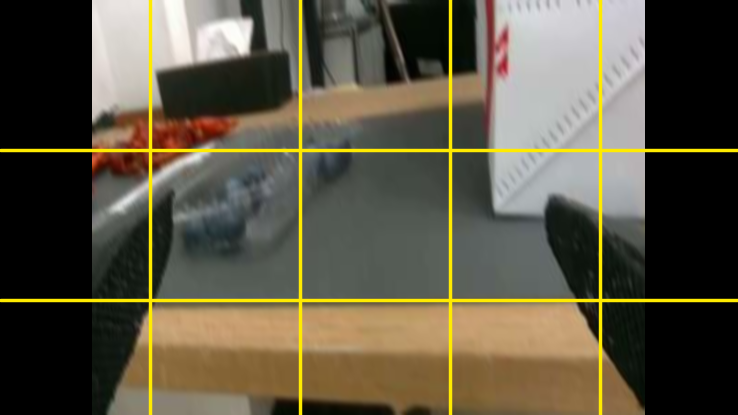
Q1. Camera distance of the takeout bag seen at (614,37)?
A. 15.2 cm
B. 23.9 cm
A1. B.

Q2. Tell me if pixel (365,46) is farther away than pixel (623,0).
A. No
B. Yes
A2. B.

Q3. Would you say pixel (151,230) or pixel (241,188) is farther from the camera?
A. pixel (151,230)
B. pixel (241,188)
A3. B.

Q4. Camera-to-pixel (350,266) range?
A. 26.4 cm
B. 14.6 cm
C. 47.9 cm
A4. A.

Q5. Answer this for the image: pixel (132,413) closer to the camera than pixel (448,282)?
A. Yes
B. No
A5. B.

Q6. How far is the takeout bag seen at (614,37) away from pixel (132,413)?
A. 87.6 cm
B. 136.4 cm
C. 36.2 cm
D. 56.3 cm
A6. B.

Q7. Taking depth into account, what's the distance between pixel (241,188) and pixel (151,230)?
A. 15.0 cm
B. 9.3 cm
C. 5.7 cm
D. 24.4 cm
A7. D.

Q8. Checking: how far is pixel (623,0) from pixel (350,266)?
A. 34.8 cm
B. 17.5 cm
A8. B.

